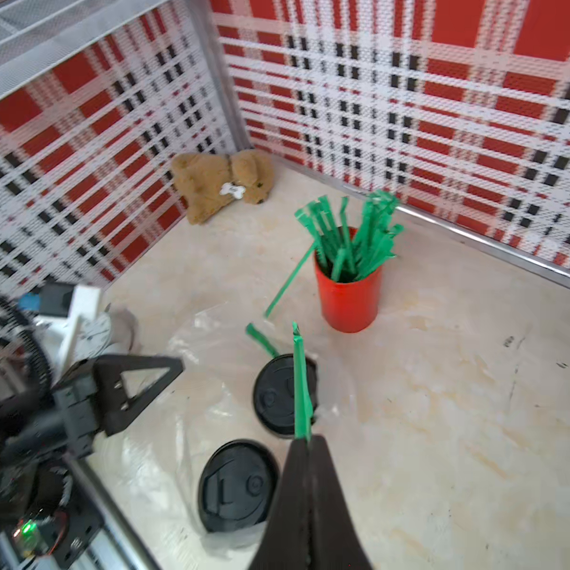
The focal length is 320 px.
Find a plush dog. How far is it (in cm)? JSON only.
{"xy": [213, 179], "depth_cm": 71.6}
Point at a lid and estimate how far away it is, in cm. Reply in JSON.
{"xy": [238, 479], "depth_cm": 32.3}
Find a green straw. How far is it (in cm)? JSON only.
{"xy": [302, 262], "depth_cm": 66.9}
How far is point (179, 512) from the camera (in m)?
0.474
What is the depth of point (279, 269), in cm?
68.0
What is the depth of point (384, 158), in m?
0.701
